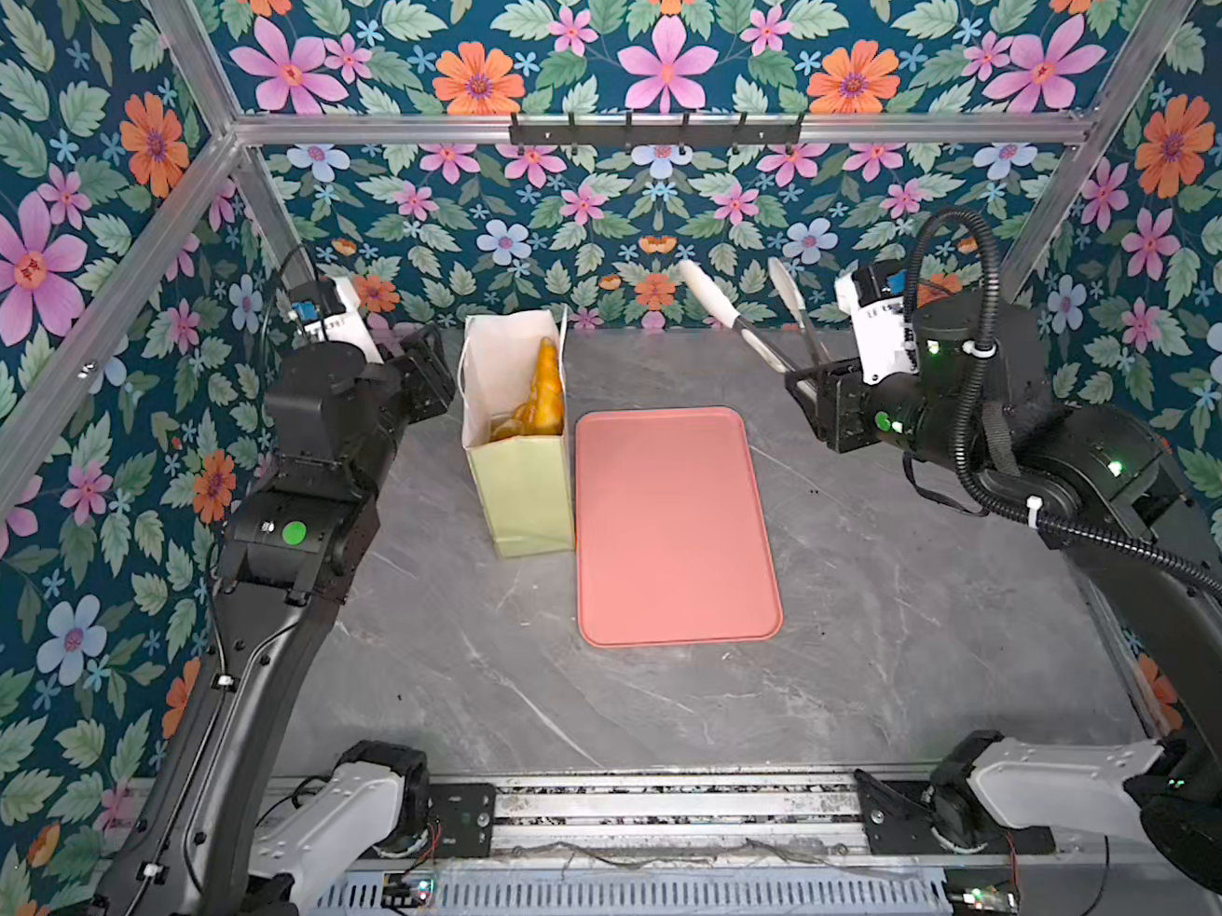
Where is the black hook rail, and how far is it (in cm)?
(570, 135), 93.7 cm
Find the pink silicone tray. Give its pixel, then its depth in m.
(674, 540), 0.972 m
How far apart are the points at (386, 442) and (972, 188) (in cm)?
94.3
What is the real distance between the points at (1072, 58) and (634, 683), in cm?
98.1
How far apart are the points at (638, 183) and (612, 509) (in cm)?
49.1
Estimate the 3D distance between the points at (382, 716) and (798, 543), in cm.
59.2
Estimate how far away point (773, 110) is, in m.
0.947
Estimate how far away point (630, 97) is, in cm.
93.3
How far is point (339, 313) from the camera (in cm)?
55.2
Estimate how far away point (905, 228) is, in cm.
110.4
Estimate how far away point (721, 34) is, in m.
0.856
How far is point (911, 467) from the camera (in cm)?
54.0
